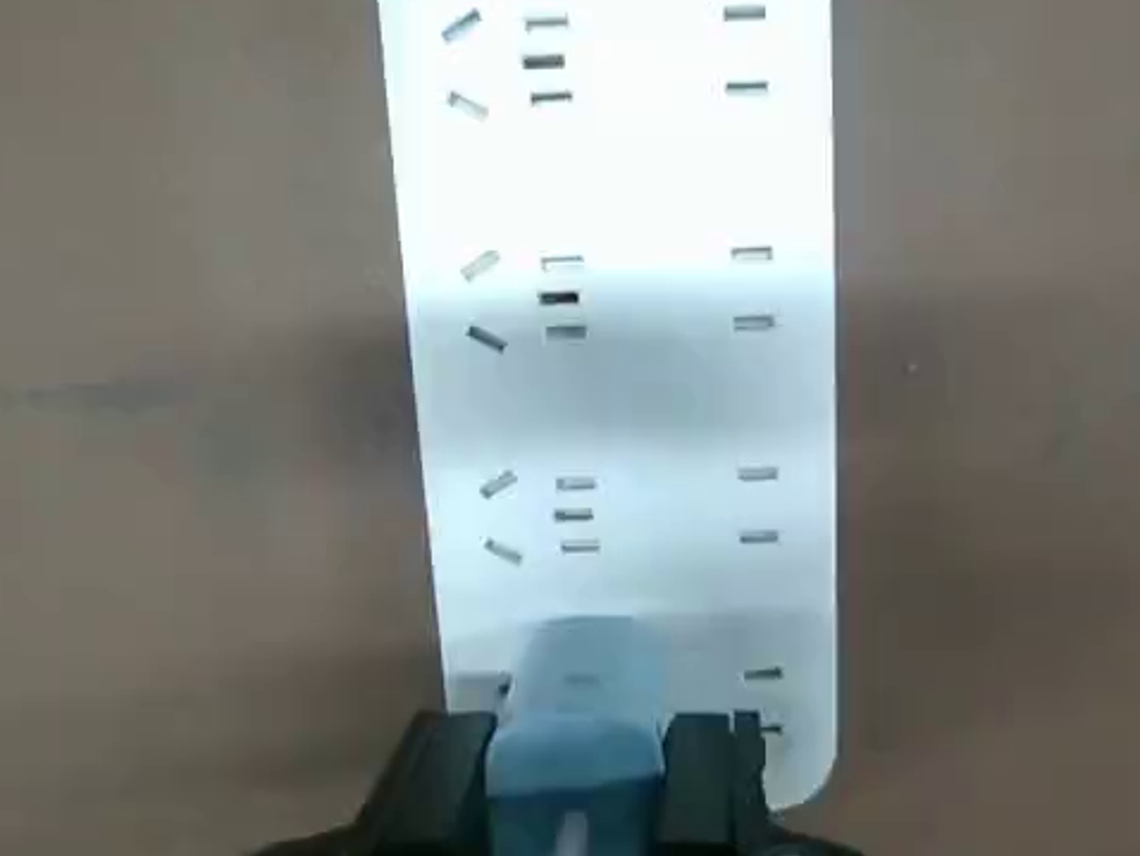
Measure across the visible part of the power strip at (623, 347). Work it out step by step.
Physical size ≈ 7.9 cm
Edges: (411, 351), (835, 345)
Size in the image = √((835 − 411)² + (351 − 345)²) = 424 px
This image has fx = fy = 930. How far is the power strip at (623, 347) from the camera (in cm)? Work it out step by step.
Depth = focal length × physical size ÷ size in the image = 930 × 7.9 ÷ 424 = 17.3 cm
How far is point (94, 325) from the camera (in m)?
0.189
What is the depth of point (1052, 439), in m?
0.199
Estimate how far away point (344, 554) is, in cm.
20.1
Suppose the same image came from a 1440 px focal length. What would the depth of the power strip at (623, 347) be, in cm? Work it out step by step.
Depth = focal length × physical size ÷ size in the image = 1440 × 7.9 ÷ 424 = 26.8 cm
